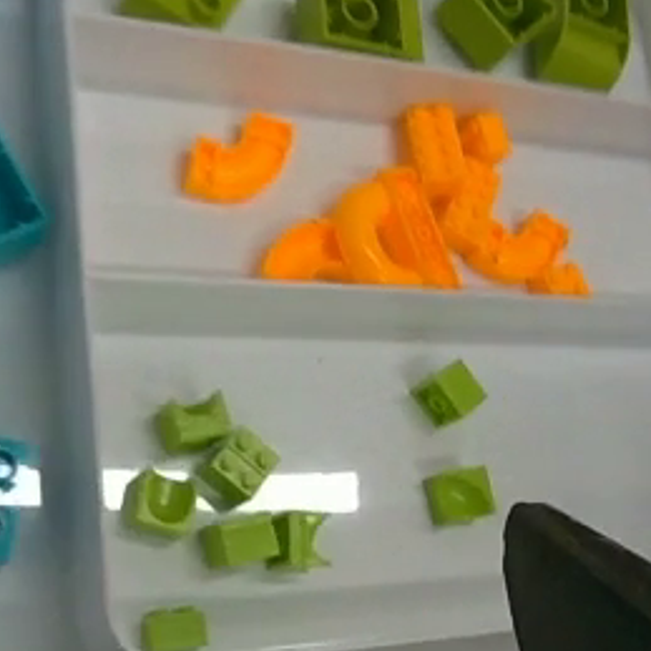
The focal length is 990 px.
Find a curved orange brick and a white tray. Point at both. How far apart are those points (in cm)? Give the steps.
Curved orange brick: pixel (358, 214), depth ≈ 31.8 cm
White tray: pixel (649, 405), depth ≈ 36.4 cm
Offset in the image plane ≈ 12.8 cm
Depth offset = 36.4 − 31.8 = 4.6 cm
Straight-line distance = √(offset in the image plane² + depth offset²) = √(12.8² + 4.6²) = 13.6 cm
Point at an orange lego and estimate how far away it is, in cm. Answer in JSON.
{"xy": [224, 172], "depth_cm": 30.9}
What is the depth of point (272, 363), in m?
0.307
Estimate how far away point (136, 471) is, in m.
0.281
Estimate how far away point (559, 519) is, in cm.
13.4
